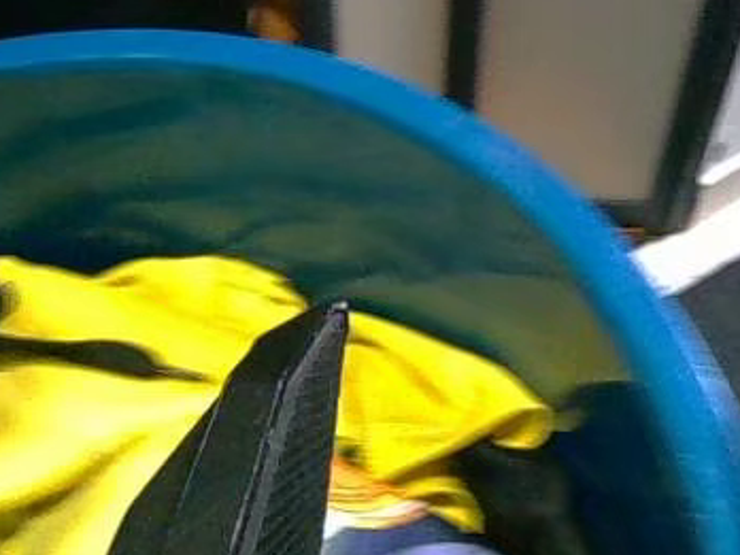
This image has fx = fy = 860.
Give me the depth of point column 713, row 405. roughly 17.5 cm
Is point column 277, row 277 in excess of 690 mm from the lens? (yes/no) no
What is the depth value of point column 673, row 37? roughly 96.5 cm
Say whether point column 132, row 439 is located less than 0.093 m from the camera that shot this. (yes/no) no
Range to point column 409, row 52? roughly 89.7 cm
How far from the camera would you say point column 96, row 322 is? roughly 27.4 cm
